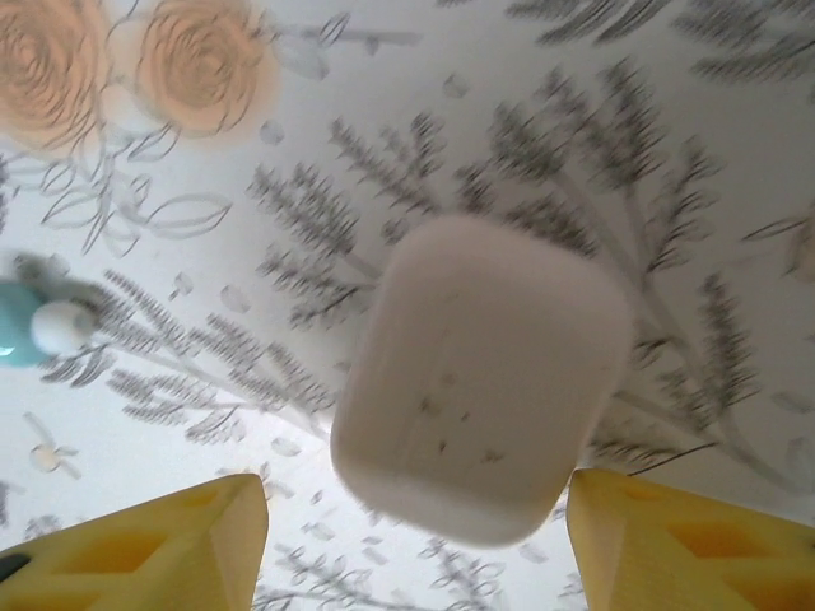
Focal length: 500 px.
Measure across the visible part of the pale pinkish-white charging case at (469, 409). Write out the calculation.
Actual size ~ 5.7 cm
Endpoints: (424, 528), (535, 239)
Size in pixels = sqrt((535 - 424)**2 + (528 - 239)**2) = 310 px
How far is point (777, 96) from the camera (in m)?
0.079
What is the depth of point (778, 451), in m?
0.092
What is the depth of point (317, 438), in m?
0.115
